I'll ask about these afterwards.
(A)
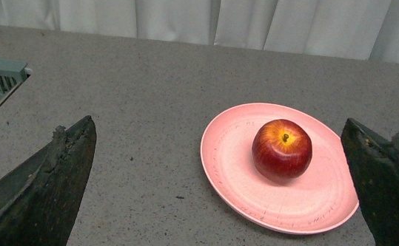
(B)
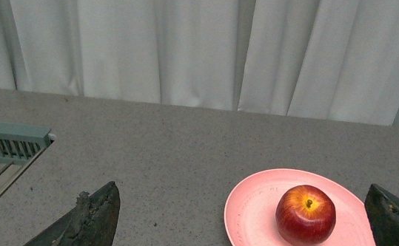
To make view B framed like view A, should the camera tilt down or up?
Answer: down
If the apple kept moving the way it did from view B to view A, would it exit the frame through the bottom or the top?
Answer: the top
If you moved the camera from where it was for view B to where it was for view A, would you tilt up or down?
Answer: down
